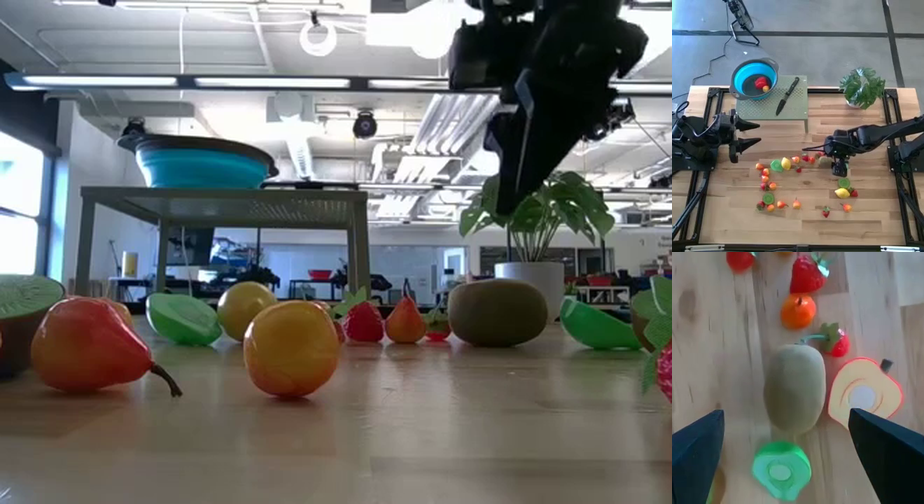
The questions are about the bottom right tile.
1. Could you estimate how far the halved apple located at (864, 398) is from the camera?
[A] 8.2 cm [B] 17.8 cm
B
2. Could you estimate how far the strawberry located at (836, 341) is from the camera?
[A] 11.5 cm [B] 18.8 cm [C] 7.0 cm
B
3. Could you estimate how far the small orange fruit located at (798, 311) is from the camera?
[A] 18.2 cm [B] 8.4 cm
A
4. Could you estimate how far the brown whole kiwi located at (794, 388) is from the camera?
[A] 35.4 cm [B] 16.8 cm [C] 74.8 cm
B
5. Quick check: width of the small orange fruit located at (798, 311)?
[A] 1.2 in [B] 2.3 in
A
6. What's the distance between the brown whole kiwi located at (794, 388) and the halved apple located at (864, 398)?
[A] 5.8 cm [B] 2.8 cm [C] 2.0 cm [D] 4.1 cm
A
